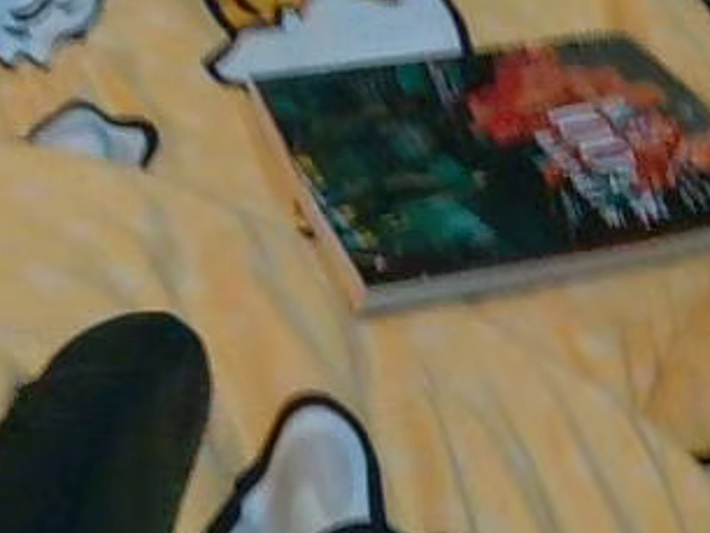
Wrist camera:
How much is the distance from the spot at <401, 117> to the spot at <80, 133> in cm? Format: JSON

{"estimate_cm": 13.3}

Measure the spot at <406, 129> to the spot at <403, 178>, straight line. In cm, please. Format: JSON

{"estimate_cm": 3.4}

How far does the camera sit from the spot at <632, 110> in cm? Format: JSON

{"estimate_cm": 42.9}

How far is the spot at <101, 66> away from the spot at <336, 180> in cm? Format: JSON

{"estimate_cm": 12.8}

Report the depth value at the spot at <406, 129>. In cm, please. Format: JSON

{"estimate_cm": 40.6}

Along the viewing direction, how far away is the spot at <336, 180> in cm? Format: JSON

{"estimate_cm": 37.6}

Along the viewing direction, how far away is the spot at <101, 66> in cm? Format: JSON

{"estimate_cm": 42.7}

